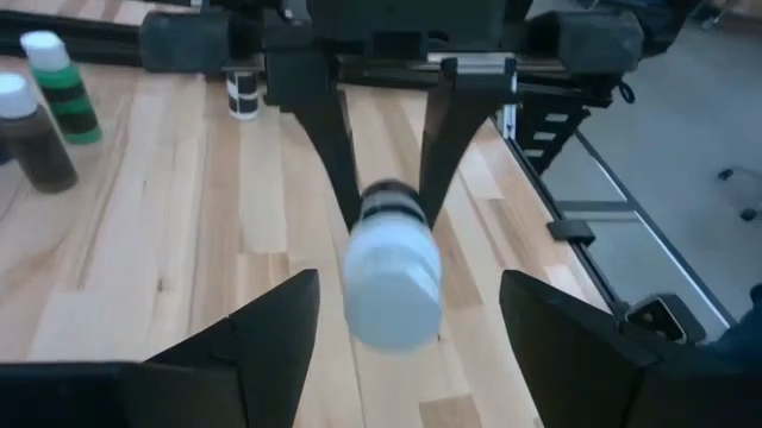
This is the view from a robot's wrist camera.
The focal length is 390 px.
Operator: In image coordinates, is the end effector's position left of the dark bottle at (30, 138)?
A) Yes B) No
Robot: B
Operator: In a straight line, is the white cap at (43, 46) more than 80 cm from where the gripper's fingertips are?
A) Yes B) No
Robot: B
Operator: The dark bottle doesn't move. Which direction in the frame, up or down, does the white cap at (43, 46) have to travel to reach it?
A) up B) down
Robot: B
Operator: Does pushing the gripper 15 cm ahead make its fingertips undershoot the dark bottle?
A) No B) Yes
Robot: B
